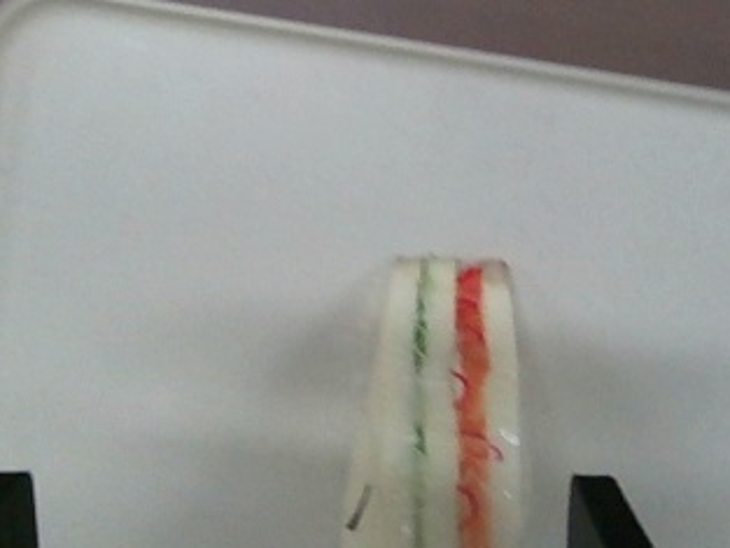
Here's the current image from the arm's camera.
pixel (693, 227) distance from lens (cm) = 37.4
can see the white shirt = no
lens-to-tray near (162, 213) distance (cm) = 37.0
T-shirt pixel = T-shirt not visible
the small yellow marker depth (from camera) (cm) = no small yellow marker in view
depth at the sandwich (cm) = 33.5
